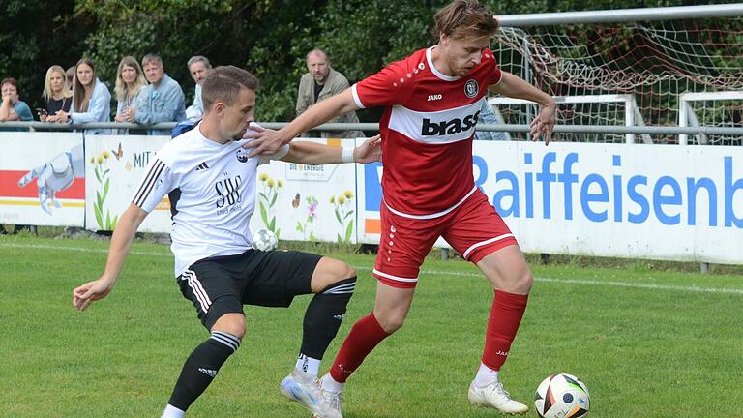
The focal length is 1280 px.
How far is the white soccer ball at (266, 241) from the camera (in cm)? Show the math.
Edge pixels: (252, 239), (277, 239)
Actual size ≈ 25.1 cm
Apparent size = 277 - 252 = 25 px
Depth = focal length · actual size / apparent size = 1280 · 25.1 / 25 = 1285.1 cm
